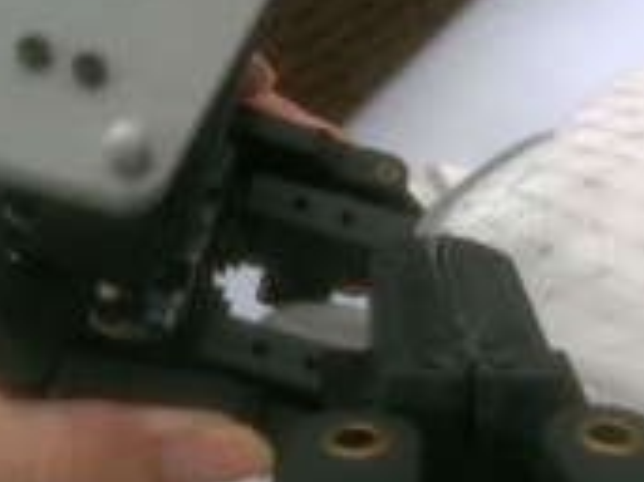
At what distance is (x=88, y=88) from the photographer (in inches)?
4.11

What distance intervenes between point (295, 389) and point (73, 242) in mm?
49

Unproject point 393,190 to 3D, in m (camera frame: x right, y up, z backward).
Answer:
(0.016, 0.011, -0.176)

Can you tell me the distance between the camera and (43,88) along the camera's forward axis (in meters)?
0.103

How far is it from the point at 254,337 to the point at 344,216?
33 mm

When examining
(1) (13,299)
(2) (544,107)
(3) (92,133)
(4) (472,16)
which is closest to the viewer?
(3) (92,133)

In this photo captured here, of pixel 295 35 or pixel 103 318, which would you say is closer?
pixel 103 318

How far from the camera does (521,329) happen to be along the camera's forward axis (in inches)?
3.36

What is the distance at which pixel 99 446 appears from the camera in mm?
139

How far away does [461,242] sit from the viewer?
0.368ft

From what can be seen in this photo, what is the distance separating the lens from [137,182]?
101 mm

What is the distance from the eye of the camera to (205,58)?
110 mm

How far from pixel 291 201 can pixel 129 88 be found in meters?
0.068

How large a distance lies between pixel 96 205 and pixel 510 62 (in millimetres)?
287

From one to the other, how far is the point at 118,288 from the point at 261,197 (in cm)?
3.8

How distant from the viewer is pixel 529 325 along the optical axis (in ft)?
0.281

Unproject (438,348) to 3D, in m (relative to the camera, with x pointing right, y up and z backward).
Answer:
(0.012, -0.011, -0.083)

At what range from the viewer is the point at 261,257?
0.177m

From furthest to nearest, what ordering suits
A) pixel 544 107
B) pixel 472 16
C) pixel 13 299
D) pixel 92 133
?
pixel 472 16 → pixel 544 107 → pixel 13 299 → pixel 92 133

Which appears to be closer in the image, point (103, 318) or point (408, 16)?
point (103, 318)

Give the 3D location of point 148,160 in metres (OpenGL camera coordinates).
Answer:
(-0.021, 0.010, -0.102)

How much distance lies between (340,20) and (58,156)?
0.267 meters

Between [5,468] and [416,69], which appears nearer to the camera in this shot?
[5,468]
